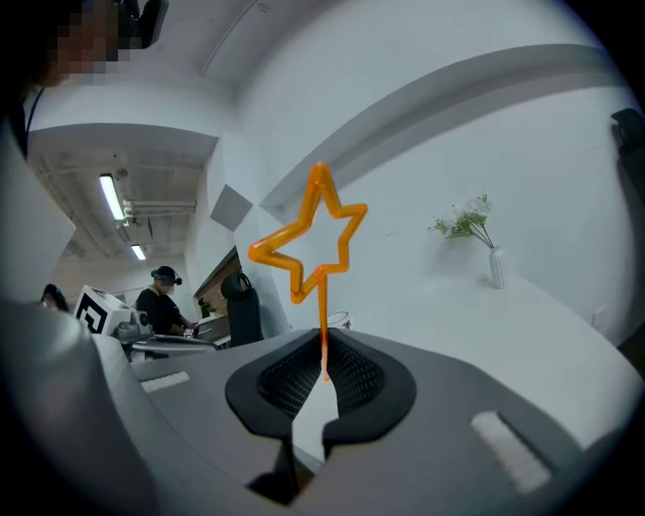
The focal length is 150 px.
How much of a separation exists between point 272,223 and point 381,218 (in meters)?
0.617

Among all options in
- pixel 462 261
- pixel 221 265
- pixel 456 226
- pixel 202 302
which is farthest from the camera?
pixel 202 302

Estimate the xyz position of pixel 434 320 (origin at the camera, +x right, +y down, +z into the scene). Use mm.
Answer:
(448, 266, 508)

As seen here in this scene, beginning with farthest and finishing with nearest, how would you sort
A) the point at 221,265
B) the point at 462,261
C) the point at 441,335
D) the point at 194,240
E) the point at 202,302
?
the point at 202,302 > the point at 194,240 > the point at 221,265 > the point at 441,335 > the point at 462,261

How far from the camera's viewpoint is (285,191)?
0.813 meters

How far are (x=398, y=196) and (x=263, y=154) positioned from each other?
2.549 ft

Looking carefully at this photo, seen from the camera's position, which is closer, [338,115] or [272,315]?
[338,115]

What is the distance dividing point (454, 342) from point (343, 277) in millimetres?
577

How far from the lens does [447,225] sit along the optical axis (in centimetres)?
36.5

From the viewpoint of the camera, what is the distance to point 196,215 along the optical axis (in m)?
2.311

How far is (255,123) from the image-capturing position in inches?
31.82

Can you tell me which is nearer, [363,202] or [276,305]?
[363,202]

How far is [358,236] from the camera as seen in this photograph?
2.194 feet

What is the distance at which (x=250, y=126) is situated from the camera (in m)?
0.847

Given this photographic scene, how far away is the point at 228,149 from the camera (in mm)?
782

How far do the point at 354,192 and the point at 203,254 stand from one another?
2571 mm

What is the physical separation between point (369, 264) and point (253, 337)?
2.115ft

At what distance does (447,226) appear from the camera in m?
0.366

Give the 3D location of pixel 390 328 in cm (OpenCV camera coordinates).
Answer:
(30.4, 33.2, 62.5)

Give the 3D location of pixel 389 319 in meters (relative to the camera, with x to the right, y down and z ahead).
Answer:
(0.295, 0.291, 0.624)

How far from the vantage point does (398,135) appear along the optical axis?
1.602ft

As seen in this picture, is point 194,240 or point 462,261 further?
point 194,240

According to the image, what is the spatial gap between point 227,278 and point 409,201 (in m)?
0.982
